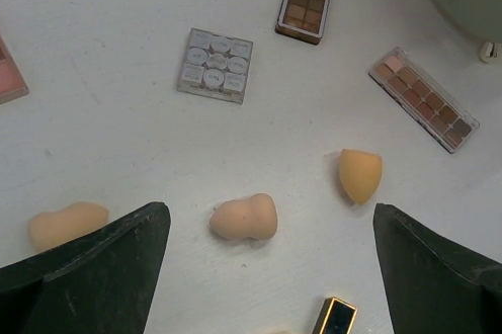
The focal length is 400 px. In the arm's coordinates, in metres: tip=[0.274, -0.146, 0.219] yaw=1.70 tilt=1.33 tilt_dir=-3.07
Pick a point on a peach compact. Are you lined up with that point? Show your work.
Peach compact: at (396, 73)
Spot straight below the gripper: (221, 288)
Offset right in the picture ≈ 0.176 m
Offset up in the picture ≈ 0.239 m
Picture right, in the arm's axes = (cos(yaw), sin(yaw)) = (cos(1.70), sin(1.70)) = (-0.129, 0.992)
Picture up, in the arm's axes = (-sin(yaw), cos(yaw)) = (-0.992, -0.129)
Move = offset right * picture right + offset up * picture up = 0.176 * (-0.129, 0.992) + 0.239 * (-0.992, -0.129) = (-0.260, 0.144) m
Target = tip + move = (0.274, -0.146) + (-0.260, 0.144) = (0.014, -0.002) m
Distance to move = sqrt((-0.260)^2 + 0.144^2) = 0.297 m
Lined up (within 0.02 m)? 0.297 >= 0.02, so no
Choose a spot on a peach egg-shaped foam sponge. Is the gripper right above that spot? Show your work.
Peach egg-shaped foam sponge: at (359, 168)
Spot straight below the gripper: (221, 288)
Offset right in the picture ≈ 0.112 m
Offset up in the picture ≈ 0.103 m
Picture right, in the arm's axes = (cos(yaw), sin(yaw)) = (cos(1.70), sin(1.70)) = (-0.129, 0.992)
Picture up, in the arm's axes = (-sin(yaw), cos(yaw)) = (-0.992, -0.129)
Move = offset right * picture right + offset up * picture up = 0.112 * (-0.129, 0.992) + 0.103 * (-0.992, -0.129) = (-0.117, 0.098) m
Target = tip + move = (0.274, -0.146) + (-0.117, 0.098) = (0.157, -0.048) m
Distance to move = sqrt((-0.117)^2 + 0.098^2) = 0.153 m
Lined up (within 0.02 m)? 0.153 >= 0.02, so no
